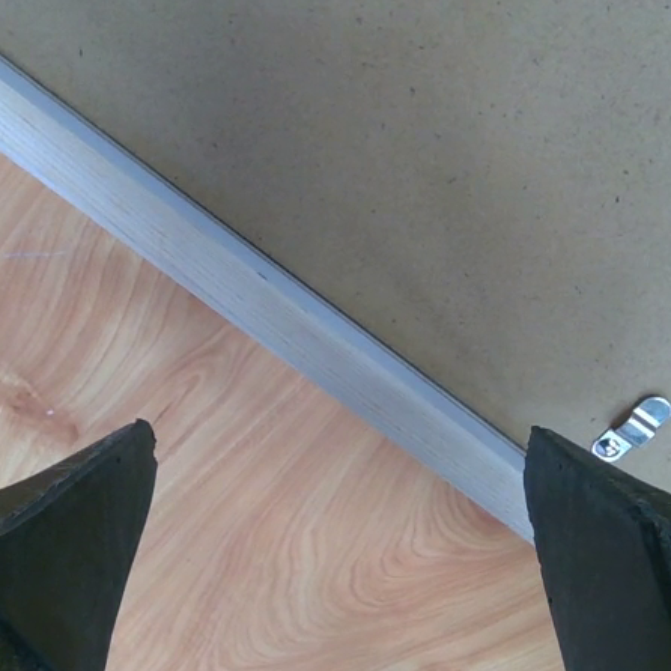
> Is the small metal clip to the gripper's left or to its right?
right
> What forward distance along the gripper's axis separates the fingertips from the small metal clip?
7 mm
